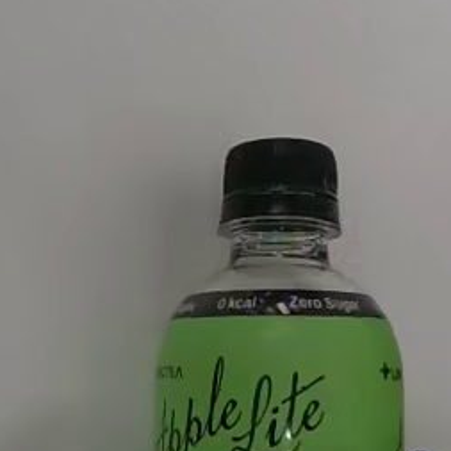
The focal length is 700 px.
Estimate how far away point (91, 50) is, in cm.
20.7
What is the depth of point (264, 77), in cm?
22.7
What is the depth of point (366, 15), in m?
0.245
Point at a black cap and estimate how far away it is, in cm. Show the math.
Location: (254, 177)
Edge pixels: (225, 179), (335, 186)
Size in pixels = sqrt((335 - 225)^2 + (186 - 179)^2) = 110 px
True size ≈ 2.8 cm
Depth = focal length * true size / size in pixels = 700 * 2.8 / 110 = 17.8 cm
